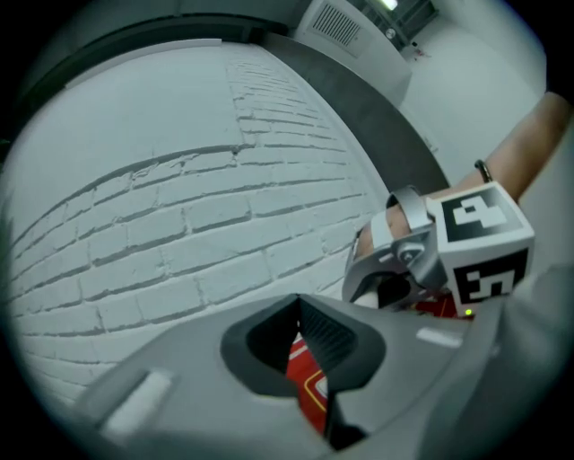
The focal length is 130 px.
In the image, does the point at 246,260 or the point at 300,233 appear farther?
the point at 300,233

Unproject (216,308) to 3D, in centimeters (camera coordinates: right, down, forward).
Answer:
(-12.4, 13.3, 18.8)

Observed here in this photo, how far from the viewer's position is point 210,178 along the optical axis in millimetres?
245

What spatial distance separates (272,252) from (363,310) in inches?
7.92

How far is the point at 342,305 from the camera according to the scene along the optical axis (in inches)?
3.21

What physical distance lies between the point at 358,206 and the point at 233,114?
47.2cm

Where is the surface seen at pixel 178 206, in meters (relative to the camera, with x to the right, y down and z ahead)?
(-0.210, -0.041, 0.207)

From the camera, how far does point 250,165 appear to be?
0.951 feet

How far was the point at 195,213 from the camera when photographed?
8.54 inches

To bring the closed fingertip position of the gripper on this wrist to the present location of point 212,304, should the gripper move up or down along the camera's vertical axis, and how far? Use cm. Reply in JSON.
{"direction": "down", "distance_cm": 7.2}

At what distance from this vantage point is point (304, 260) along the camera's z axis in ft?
0.897

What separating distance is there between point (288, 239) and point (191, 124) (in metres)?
0.390

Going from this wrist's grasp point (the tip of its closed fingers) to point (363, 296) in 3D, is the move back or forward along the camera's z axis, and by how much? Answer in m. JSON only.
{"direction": "forward", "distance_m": 0.033}

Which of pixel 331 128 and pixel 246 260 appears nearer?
pixel 246 260

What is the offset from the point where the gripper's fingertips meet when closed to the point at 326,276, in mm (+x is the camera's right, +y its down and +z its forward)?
(70, 52, 172)

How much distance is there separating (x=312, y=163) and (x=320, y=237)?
22.1cm

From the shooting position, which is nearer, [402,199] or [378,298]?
[402,199]

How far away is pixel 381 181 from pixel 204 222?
0.567 meters

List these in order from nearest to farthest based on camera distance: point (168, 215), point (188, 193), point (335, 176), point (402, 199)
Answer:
point (402, 199)
point (168, 215)
point (188, 193)
point (335, 176)

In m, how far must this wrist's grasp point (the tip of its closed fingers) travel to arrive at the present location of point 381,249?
0.080

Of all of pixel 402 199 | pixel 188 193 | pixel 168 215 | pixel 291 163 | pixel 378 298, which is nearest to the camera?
pixel 402 199

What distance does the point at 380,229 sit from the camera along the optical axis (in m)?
0.127

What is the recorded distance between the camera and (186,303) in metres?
0.171

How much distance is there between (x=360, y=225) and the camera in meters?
0.368

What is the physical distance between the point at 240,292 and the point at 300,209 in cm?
21.0

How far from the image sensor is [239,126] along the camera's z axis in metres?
0.309

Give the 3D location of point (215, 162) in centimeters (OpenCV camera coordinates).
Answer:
(-16.6, -14.6, 25.9)
